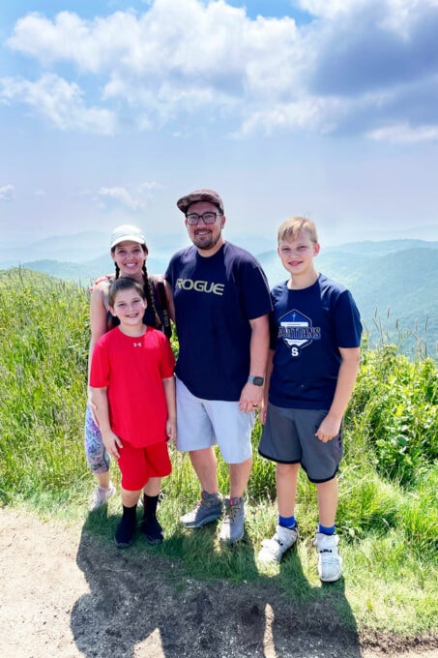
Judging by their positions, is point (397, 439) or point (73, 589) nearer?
point (73, 589)

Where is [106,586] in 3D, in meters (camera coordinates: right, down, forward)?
(-0.76, 1.74, 2.86)

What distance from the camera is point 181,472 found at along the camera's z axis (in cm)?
372

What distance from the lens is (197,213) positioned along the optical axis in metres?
2.82

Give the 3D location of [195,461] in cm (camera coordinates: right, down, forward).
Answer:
(-18, 104, 335)

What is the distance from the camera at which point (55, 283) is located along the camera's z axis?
8.80 metres

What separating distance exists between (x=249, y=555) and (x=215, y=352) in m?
1.50

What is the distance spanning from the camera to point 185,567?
2998 mm

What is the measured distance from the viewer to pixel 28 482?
12.6 ft

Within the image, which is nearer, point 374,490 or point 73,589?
point 73,589

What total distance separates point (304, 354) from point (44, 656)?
2.34 m

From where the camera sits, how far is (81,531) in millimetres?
3328

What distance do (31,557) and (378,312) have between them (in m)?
5.12

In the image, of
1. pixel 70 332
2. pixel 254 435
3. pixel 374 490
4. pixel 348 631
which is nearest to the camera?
pixel 348 631

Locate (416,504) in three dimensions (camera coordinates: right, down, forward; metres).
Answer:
(1.59, 1.42, 3.44)

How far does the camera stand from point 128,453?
295 cm

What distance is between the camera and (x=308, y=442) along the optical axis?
8.82 feet

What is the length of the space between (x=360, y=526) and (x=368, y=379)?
1952mm

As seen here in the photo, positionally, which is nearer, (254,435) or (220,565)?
(220,565)

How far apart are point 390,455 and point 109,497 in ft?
8.60

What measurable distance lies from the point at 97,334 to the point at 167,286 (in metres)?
0.62

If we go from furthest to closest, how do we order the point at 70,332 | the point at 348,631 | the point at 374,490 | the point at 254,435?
the point at 70,332, the point at 254,435, the point at 374,490, the point at 348,631

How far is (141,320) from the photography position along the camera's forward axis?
288 centimetres
